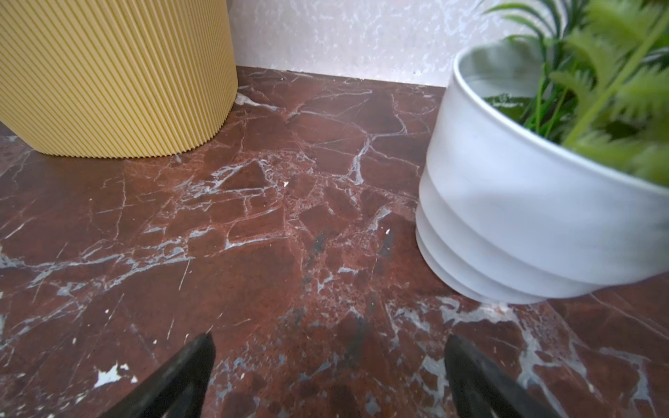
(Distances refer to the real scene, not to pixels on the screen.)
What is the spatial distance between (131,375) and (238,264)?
77 millimetres

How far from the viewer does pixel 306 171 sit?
235mm

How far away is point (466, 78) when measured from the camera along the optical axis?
144mm

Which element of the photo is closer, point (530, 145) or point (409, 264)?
point (530, 145)

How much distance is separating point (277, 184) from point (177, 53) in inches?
4.98

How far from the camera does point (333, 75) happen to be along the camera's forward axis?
37.3 cm

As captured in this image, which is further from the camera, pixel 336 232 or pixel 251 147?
pixel 251 147

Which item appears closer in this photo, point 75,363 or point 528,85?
point 75,363

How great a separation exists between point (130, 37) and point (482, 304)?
0.301m

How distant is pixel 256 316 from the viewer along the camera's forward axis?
15.1 centimetres

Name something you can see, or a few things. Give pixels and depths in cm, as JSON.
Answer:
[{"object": "white plant pot", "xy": [524, 217], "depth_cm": 9.1}]

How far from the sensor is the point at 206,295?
15.7cm

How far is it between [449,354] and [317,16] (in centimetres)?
43.0

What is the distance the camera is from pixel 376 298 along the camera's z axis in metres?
0.161

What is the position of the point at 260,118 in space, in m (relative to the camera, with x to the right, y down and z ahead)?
(-0.081, -0.107, 0.291)

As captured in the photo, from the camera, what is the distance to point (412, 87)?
36.1cm

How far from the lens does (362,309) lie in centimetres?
15.6

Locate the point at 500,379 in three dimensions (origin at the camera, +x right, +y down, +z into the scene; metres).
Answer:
(0.051, 0.045, 0.068)
